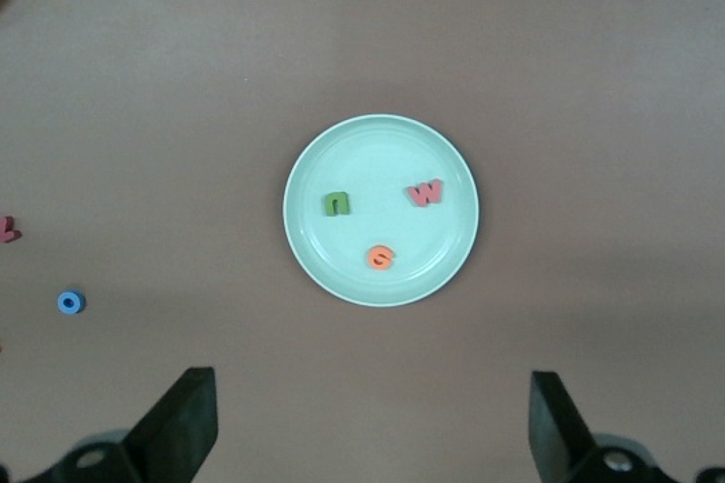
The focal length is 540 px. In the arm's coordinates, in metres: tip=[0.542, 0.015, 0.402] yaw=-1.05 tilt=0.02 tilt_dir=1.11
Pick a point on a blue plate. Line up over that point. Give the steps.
Blue plate: at (379, 180)
Where the gripper would land: (402, 206)
Error right in the picture ≈ -0.023 m
Error up in the picture ≈ 0.028 m
Picture right, in the arm's axes = (cos(yaw), sin(yaw)) = (cos(-1.05), sin(-1.05)) = (0.498, -0.867)
Picture up, in the arm's axes = (-sin(yaw), cos(yaw)) = (0.867, 0.498)
Move = error right * picture right + error up * picture up = -0.023 * (0.498, -0.867) + 0.028 * (0.867, 0.498) = (0.013, 0.034) m
Target = tip + move = (0.542, 0.015) + (0.013, 0.034) = (0.555, 0.049) m
Distance to move = sqrt(0.013^2 + 0.034^2) = 0.036 m
Lined up to begin with (within 0.02 m)? 0.036 >= 0.02, so no
